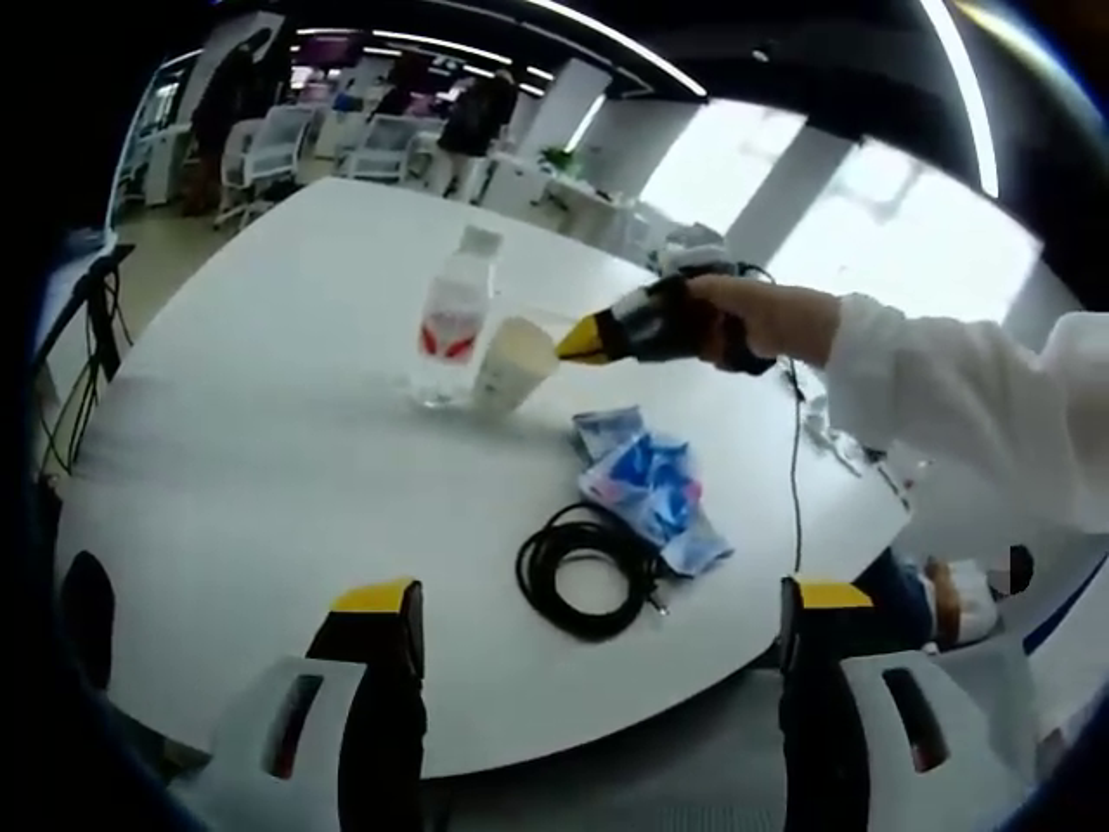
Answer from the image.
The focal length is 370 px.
- Could you tell me how long the paper cup is in the real world (cm)?
= 9.7
- Can I get the width of the paper cup (cm)?
= 5.9
